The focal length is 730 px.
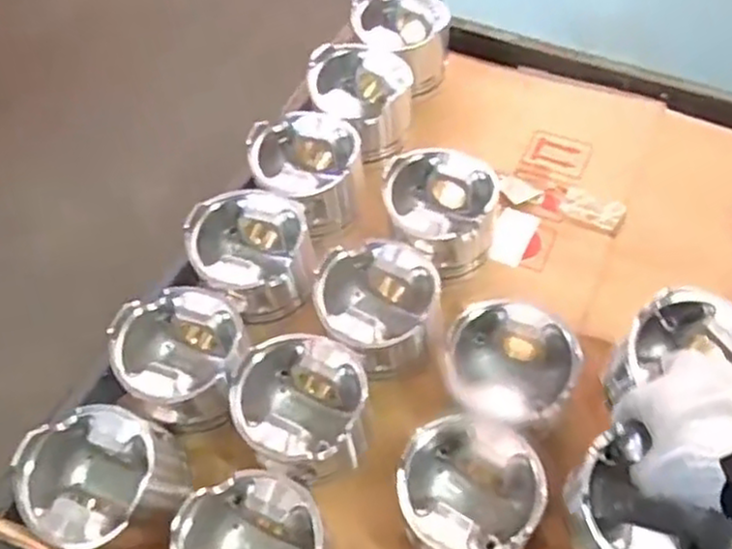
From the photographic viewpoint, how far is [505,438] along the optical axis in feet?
1.89

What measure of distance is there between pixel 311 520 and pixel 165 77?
131.2cm

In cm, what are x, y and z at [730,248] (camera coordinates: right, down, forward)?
(39.1, -2.7, 76.5)

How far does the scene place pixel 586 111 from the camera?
0.84 m

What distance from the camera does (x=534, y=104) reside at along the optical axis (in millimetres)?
875

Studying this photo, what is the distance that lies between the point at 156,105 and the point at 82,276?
1.367ft

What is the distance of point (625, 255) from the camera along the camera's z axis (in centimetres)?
75.3

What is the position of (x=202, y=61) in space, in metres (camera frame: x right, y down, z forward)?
(-0.366, -0.480, 1.676)

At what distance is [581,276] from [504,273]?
80mm

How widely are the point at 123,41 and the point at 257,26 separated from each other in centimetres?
31.0

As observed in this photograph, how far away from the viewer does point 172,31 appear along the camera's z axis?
1.76 m

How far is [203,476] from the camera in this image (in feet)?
2.21

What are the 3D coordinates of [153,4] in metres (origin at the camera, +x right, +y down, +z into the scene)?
(-0.515, -0.656, 1.817)

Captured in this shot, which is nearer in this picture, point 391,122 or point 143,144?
point 391,122

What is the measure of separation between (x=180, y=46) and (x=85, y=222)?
0.48 meters

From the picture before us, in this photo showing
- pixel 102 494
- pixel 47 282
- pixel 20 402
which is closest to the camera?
pixel 102 494

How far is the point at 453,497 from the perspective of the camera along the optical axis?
612 millimetres

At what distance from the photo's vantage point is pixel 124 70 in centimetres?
166.5

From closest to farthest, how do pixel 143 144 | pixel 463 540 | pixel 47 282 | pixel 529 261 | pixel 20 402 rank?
1. pixel 463 540
2. pixel 529 261
3. pixel 20 402
4. pixel 47 282
5. pixel 143 144

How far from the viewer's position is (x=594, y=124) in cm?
83.3

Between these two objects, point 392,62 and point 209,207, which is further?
point 392,62

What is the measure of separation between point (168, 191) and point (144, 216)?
0.07m

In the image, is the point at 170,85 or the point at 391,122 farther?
the point at 170,85
